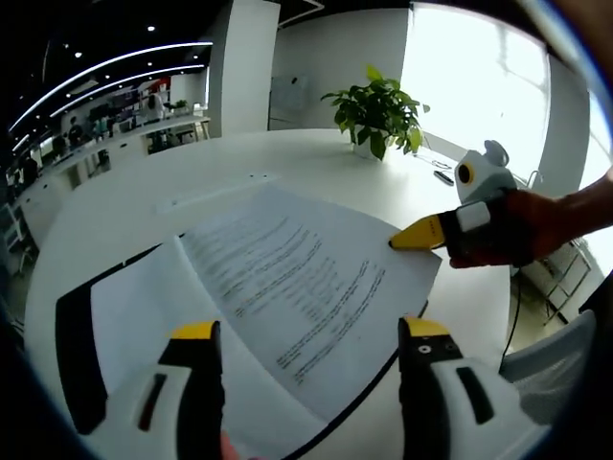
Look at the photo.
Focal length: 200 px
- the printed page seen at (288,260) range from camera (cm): 24.8
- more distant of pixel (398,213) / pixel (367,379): pixel (398,213)
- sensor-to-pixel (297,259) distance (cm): 25.0
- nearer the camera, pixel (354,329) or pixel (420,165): pixel (354,329)
